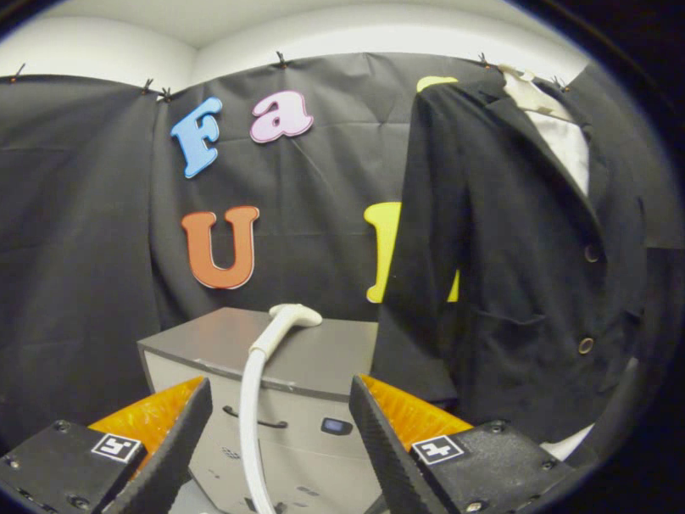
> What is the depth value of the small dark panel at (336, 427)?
approx. 0.280 meters
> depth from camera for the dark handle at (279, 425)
approx. 0.294 meters
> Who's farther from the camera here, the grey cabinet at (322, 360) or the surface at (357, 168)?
the surface at (357, 168)
